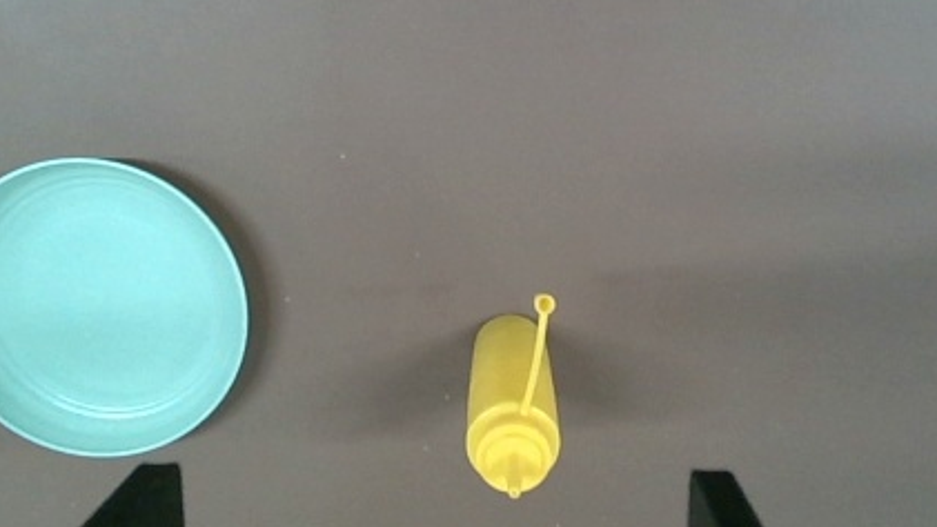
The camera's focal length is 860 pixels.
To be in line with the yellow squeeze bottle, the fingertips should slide nineteen millimetres to the right.
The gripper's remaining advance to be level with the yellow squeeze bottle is two hundred fifty-five millimetres.
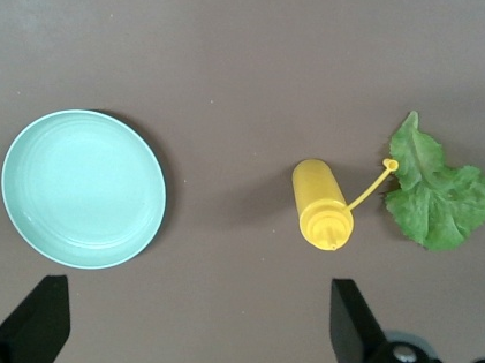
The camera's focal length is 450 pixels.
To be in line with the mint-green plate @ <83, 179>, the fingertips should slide one hundred sixty-eight millimetres to the left.
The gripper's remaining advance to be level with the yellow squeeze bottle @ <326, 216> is two hundred eighteen millimetres.
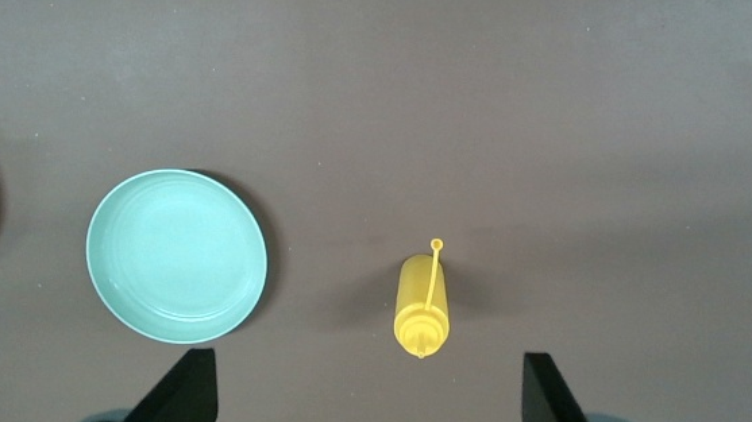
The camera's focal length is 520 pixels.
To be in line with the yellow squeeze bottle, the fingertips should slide twenty-five millimetres to the right.
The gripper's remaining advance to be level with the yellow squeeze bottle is two hundred sixty-seven millimetres.
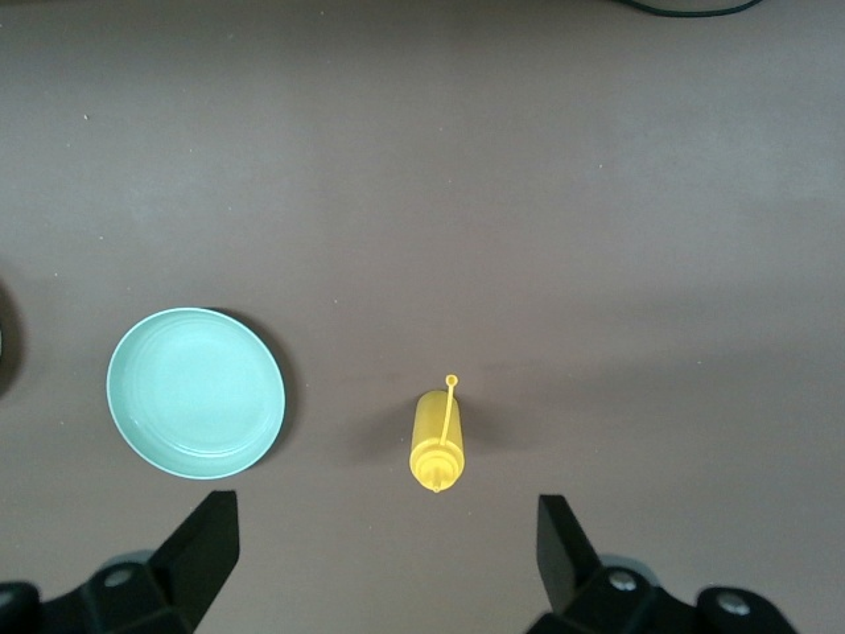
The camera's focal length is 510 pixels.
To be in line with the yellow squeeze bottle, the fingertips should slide twenty-four millimetres to the right.
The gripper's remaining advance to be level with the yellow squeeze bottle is two hundred fifty-eight millimetres.
